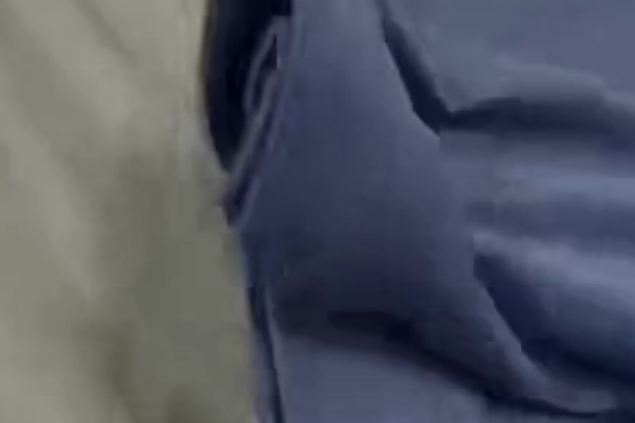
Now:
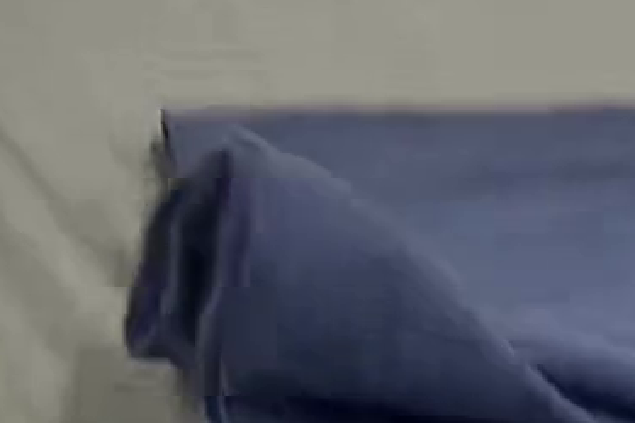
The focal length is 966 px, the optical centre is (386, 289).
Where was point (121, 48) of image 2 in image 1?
out of view
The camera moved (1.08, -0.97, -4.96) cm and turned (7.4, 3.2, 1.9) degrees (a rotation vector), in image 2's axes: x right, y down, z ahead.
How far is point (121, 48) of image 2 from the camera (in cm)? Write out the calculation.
In image 1: out of view, so can't triangulate
Estimated depth ≈ 32.3 cm
